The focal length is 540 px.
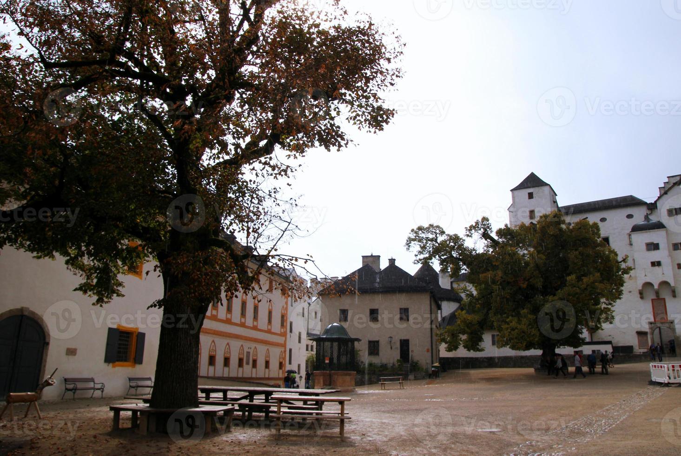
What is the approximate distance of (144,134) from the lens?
12000mm

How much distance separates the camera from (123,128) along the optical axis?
12.1 metres

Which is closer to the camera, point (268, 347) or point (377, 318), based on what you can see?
point (268, 347)

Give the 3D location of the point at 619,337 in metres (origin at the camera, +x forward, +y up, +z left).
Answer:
(57.50, -11.66, -29.83)

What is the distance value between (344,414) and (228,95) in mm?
7433

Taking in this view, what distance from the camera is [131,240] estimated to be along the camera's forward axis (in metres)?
13.3

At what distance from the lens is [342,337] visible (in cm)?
3291

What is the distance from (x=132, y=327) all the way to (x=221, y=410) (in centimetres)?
1382

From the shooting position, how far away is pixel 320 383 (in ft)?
102

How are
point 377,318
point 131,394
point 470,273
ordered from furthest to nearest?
point 377,318 > point 470,273 > point 131,394

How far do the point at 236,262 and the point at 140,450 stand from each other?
164 inches

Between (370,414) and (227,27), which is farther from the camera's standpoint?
(370,414)

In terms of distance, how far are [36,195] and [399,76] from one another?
28.3 feet

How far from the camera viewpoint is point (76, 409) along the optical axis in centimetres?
1578

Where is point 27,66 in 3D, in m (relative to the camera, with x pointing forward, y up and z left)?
(10.66, 3.20, 6.21)

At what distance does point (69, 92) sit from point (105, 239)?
311 centimetres

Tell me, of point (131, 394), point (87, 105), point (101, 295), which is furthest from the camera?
point (131, 394)

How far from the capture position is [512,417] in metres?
13.8

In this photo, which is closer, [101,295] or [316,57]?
[316,57]

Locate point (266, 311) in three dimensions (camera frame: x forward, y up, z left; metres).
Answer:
(41.66, -6.43, 5.73)

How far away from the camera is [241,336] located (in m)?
36.3

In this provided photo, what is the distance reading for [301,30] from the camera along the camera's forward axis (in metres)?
11.6

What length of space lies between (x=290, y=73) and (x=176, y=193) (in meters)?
3.67
